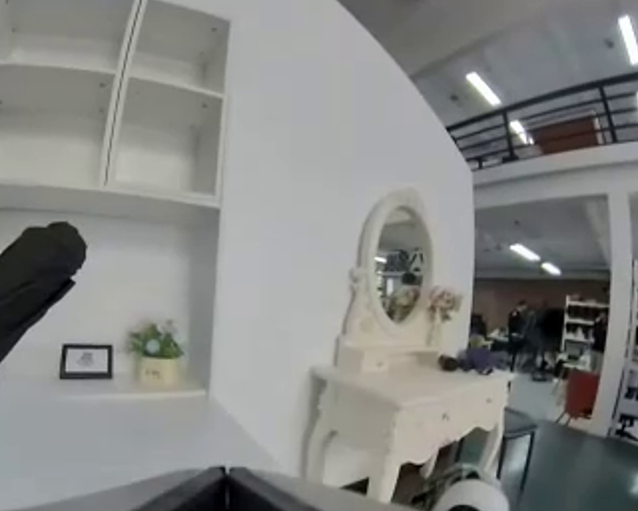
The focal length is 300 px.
- Is the spot at x=204, y=446 in front of the spot at x=46, y=462, as seen from the camera? True or false?
= False.
- Which is the more faraway one, the spot at x=58, y=242 or the spot at x=308, y=324?
= spot at x=308, y=324
- How far does the camera sit from the spot at x=272, y=306, in millimeters? Leave out the unit.
= 1082
- Report the depth value at the spot at x=58, y=428. Report lengths in millimeters. Leave out the unit.
= 351
